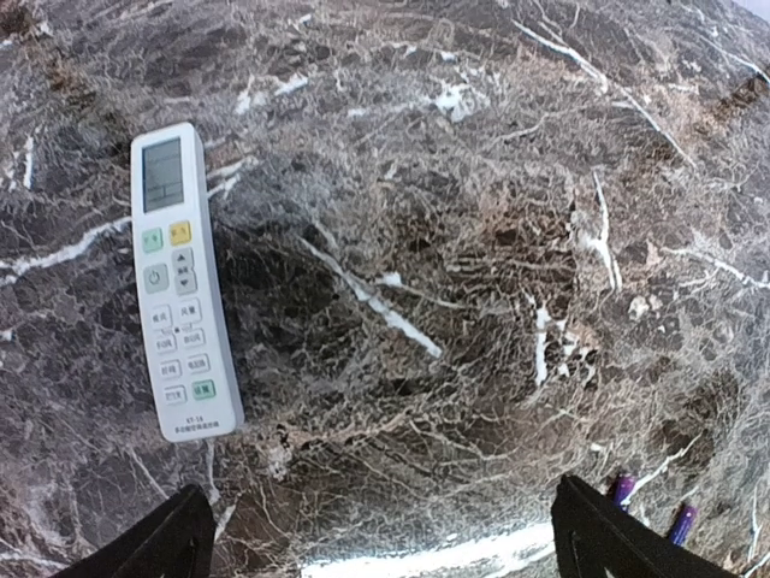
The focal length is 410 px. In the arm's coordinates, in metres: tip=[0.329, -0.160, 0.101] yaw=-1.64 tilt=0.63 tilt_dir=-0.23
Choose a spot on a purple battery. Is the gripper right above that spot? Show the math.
Purple battery: at (686, 518)
Spot straight below the gripper: (360, 449)
Error right in the image ≈ 0.197 m
Error up in the image ≈ -0.070 m
Image right, in the arm's axes = (cos(yaw), sin(yaw)) = (cos(-1.64), sin(-1.64)) = (-0.069, -0.998)
Image up, in the arm's axes = (-sin(yaw), cos(yaw)) = (0.998, -0.069)
Move = error right × image right + error up × image up = 0.197 × (-0.069, -0.998) + (-0.070) × (0.998, -0.069) = (-0.083, -0.192) m
New position = tip + move = (0.329, -0.160) + (-0.083, -0.192) = (0.246, -0.352) m
Length of the move = √((-0.083)² + (-0.192)²) = 0.209 m
Lined up (within 0.02 m)? 0.209 ≥ 0.02, so no
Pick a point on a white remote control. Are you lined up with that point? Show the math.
White remote control: at (196, 394)
Spot straight below the gripper: (360, 449)
Error right in the image ≈ -0.070 m
Error up in the image ≈ 0.024 m
Image right, in the arm's axes = (cos(yaw), sin(yaw)) = (cos(-1.64), sin(-1.64)) = (-0.069, -0.998)
Image up, in the arm's axes = (-sin(yaw), cos(yaw)) = (0.998, -0.069)
Move = error right × image right + error up × image up = -0.070 × (-0.069, -0.998) + 0.024 × (0.998, -0.069) = (0.029, 0.068) m
New position = tip + move = (0.329, -0.160) + (0.029, 0.068) = (0.358, -0.092) m
Length of the move = √(0.029² + 0.068²) = 0.074 m
Lined up (within 0.02 m)? 0.074 ≥ 0.02, so no
